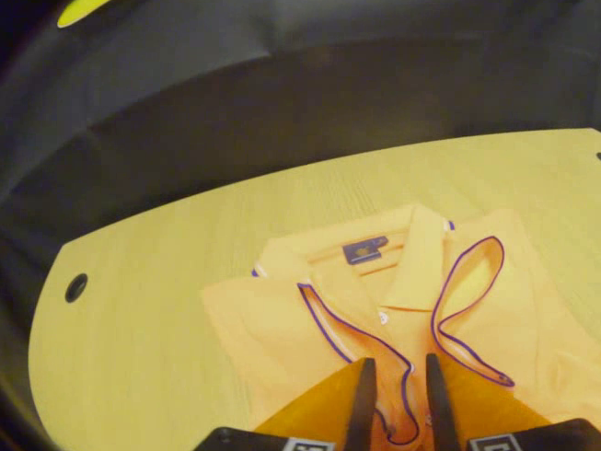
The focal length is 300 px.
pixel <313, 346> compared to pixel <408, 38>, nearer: pixel <313, 346>
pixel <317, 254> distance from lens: 27.1 cm
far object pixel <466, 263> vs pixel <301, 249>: pixel <301, 249>
